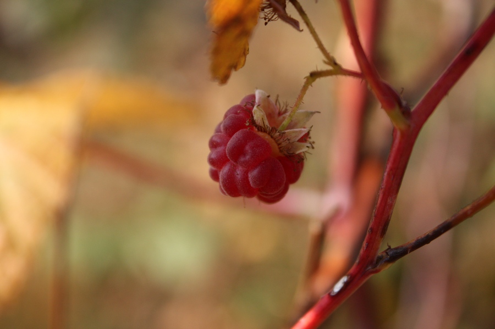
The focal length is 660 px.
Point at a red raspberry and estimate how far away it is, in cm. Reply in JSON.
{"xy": [257, 149], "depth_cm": 9.4}
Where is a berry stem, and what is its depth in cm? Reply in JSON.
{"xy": [309, 83], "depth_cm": 8.7}
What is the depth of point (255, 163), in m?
0.094
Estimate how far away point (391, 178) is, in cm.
8.5
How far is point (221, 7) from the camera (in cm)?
9.0
